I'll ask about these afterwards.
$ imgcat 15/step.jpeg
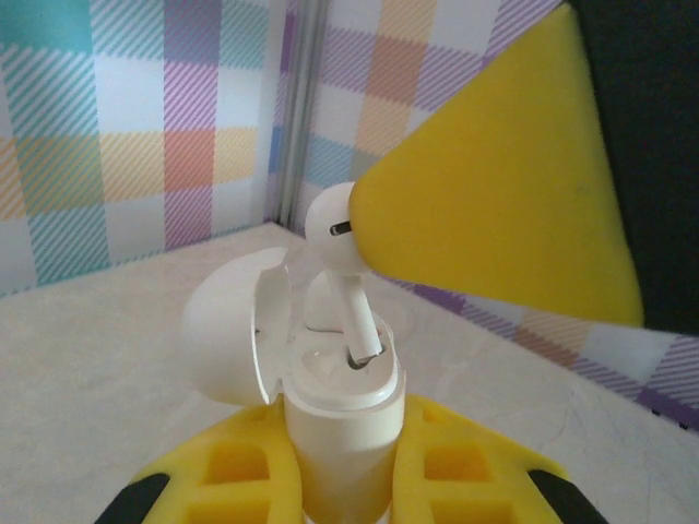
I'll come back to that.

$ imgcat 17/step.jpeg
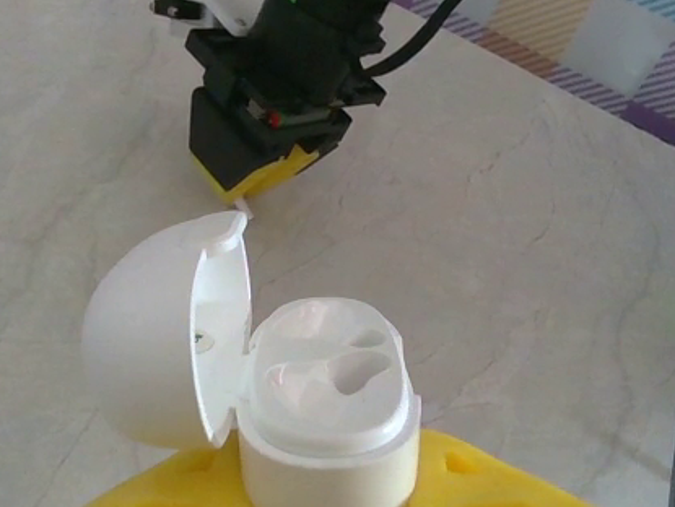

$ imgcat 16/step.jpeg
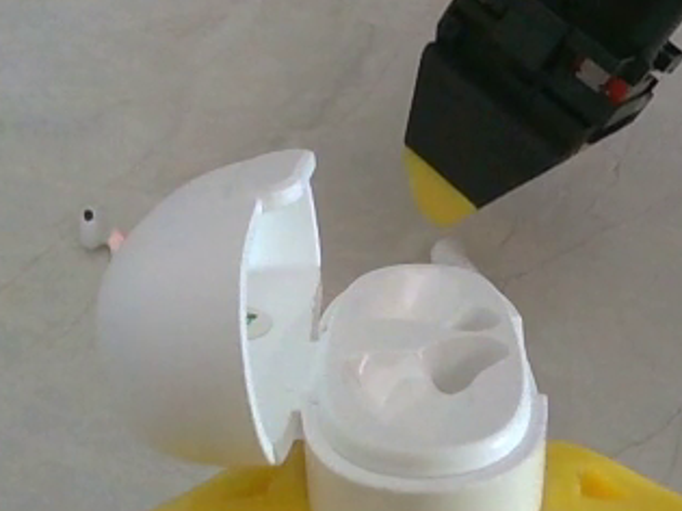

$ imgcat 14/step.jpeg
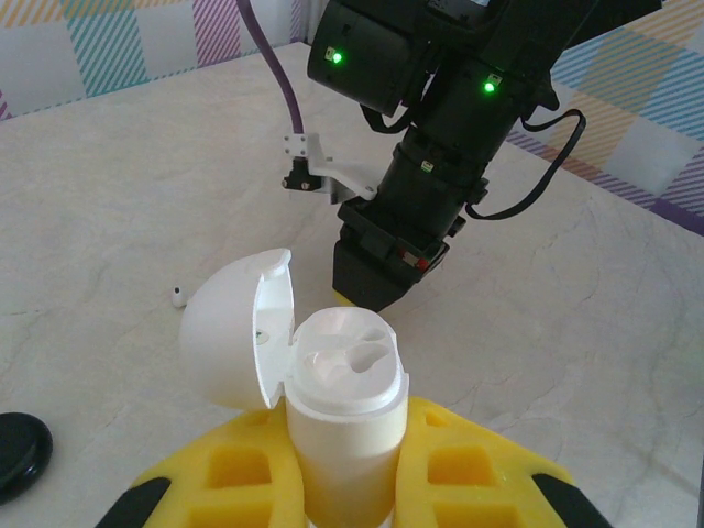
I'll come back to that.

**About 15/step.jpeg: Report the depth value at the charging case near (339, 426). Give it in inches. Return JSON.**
{"value_in": 2.5}

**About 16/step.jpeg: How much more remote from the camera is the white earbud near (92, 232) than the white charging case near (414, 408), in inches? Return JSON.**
{"value_in": 10.5}

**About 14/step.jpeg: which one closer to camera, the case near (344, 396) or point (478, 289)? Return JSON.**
{"value": "case near (344, 396)"}

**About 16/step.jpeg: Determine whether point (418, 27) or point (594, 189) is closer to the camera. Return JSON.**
{"value": "point (594, 189)"}

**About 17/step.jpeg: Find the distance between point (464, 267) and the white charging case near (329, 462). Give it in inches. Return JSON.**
{"value_in": 14.3}

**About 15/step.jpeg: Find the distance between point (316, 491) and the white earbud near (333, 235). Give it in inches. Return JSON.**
{"value_in": 1.6}

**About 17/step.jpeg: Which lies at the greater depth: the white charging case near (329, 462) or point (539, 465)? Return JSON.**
{"value": "point (539, 465)"}

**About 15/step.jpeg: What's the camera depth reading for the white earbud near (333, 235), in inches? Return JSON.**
{"value_in": 2.7}

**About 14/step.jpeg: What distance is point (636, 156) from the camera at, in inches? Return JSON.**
{"value_in": 23.9}

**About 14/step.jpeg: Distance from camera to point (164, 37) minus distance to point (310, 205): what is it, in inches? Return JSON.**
{"value_in": 5.4}

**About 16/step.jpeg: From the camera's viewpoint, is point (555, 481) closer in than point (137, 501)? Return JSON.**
{"value": true}

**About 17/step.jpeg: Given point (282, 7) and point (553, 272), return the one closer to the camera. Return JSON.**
{"value": "point (282, 7)"}

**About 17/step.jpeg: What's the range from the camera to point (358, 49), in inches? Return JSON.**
{"value_in": 12.2}

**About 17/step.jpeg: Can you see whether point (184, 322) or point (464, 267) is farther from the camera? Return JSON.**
{"value": "point (464, 267)"}

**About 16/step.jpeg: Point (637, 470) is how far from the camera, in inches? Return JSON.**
{"value_in": 11.9}

